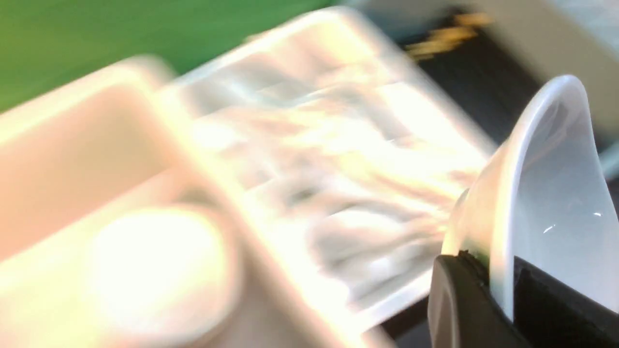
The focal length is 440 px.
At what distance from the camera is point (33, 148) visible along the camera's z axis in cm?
39.7

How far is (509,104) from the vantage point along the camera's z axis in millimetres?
499

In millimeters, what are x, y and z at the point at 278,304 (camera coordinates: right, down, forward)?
(-33, 123, 428)

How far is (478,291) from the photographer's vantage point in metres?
0.096

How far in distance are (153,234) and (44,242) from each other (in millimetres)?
165

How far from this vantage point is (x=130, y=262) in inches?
14.67

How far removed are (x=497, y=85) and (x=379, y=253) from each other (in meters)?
0.266

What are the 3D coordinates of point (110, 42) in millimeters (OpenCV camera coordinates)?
(-191, -131, 419)

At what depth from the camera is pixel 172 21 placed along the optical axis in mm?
432

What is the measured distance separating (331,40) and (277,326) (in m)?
0.305

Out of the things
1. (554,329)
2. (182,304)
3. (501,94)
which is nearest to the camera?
(554,329)

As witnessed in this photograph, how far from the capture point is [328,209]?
0.391 meters

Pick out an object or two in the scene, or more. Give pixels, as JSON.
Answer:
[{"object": "small white bowl", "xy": [556, 194]}]

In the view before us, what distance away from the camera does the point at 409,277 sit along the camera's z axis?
0.382 m

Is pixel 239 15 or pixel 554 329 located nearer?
pixel 554 329

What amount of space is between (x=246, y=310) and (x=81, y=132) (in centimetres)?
22.9

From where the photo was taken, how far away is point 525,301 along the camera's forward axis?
92 millimetres

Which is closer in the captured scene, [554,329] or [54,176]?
[554,329]
